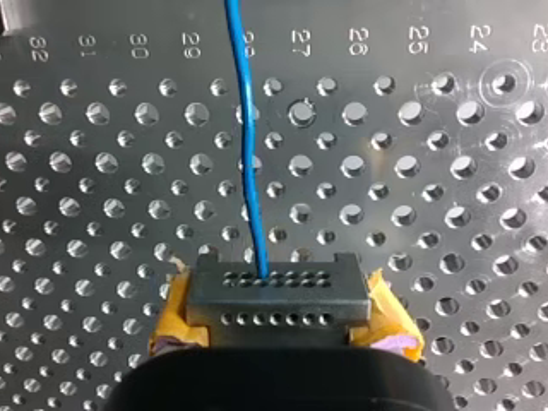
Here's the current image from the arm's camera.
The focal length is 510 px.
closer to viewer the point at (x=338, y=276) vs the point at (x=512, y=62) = point at (x=338, y=276)
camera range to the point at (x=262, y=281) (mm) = 112
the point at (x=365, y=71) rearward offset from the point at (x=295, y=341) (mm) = 77
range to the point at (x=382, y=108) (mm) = 189
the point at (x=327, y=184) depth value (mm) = 205
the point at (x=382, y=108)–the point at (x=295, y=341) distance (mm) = 109
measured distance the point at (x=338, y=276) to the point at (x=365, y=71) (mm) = 97
